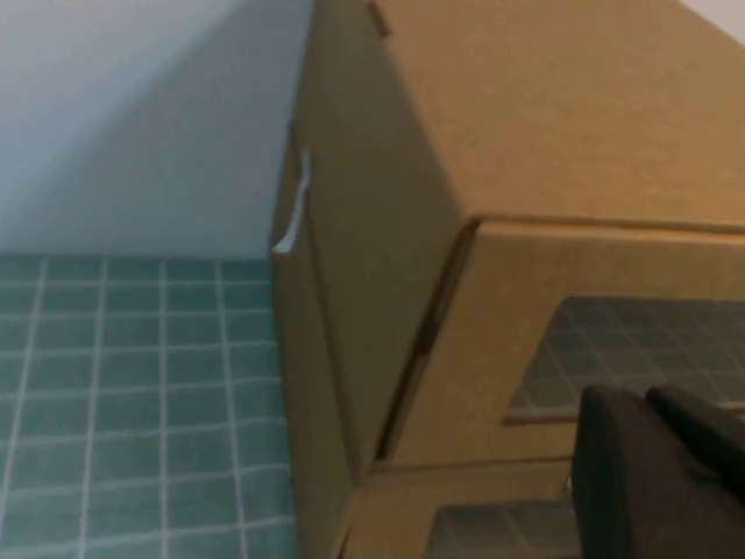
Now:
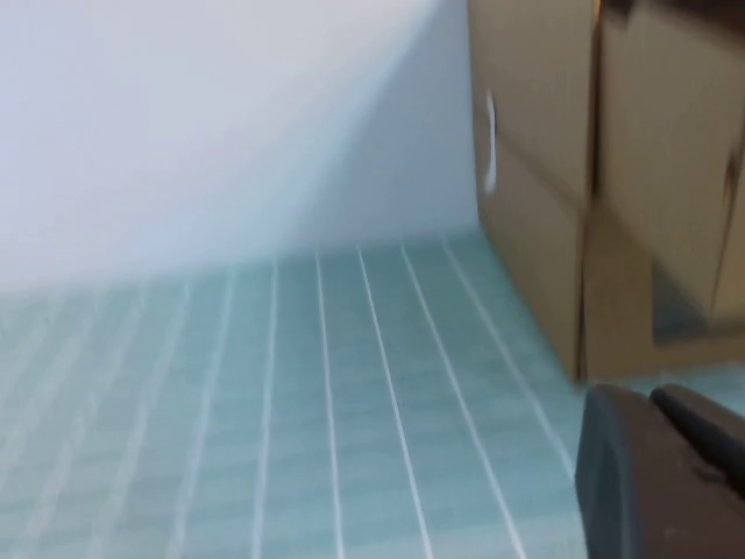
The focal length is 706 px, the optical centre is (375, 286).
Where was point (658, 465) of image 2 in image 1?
on the gripper
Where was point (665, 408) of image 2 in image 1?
on the gripper
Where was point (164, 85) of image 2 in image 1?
out of view
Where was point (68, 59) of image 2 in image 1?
out of view
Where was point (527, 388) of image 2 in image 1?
out of view
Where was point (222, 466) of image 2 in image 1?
out of view
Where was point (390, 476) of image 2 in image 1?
out of view
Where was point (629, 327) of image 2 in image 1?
out of view
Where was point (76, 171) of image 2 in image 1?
out of view
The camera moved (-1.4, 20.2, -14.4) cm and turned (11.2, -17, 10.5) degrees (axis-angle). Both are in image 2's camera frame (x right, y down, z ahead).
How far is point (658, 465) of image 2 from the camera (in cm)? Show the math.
Same point in image 1: it moves with the camera, so can't triangulate
Estimated depth ≈ 8.9 cm
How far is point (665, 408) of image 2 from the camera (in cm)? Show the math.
Same point in image 1: it moves with the camera, so can't triangulate
Estimated depth ≈ 10.7 cm
